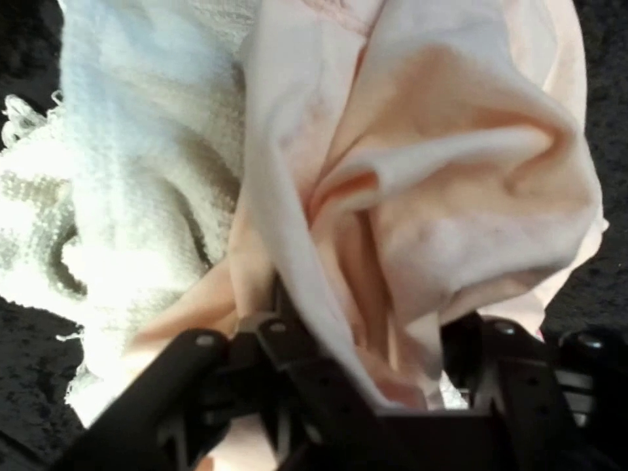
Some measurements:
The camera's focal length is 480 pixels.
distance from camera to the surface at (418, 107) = 150 mm
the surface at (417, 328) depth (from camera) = 139 mm
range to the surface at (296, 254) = 128 mm
